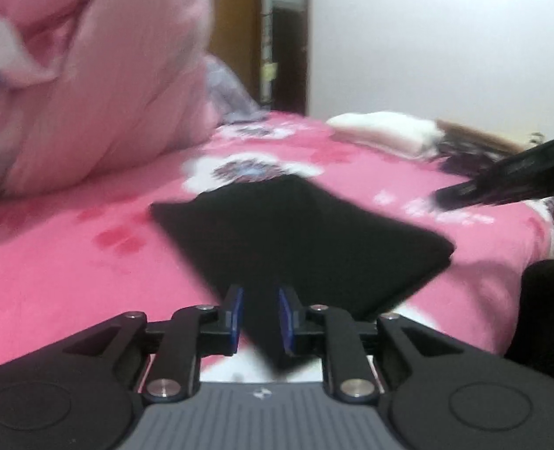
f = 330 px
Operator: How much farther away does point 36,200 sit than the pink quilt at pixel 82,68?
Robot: Point 36,200 is 8.6 centimetres farther back.
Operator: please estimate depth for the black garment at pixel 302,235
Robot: Its depth is about 32.4 centimetres.
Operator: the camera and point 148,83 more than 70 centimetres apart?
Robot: No
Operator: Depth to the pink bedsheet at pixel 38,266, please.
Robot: Close to 27.0 centimetres.
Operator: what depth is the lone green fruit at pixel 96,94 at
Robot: The camera can't see the lone green fruit from here.
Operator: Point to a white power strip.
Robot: There isn't a white power strip in this view.
